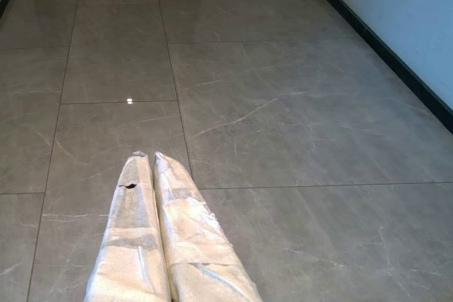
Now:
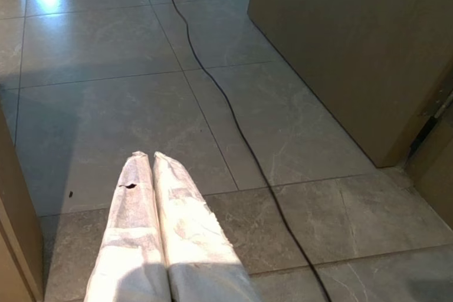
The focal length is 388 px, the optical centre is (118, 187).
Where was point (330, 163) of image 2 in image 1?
[427, 168]
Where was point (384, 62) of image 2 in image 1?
out of view
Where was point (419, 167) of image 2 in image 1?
out of view
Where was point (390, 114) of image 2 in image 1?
out of view
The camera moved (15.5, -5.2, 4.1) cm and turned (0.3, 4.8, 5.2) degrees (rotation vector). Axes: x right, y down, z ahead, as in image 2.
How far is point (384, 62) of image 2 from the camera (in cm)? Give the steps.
Match in image 1: out of view, so can't triangulate
Estimated depth: about 98.9 cm
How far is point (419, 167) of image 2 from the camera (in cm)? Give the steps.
Match in image 1: out of view, so can't triangulate
Estimated depth: about 99.5 cm
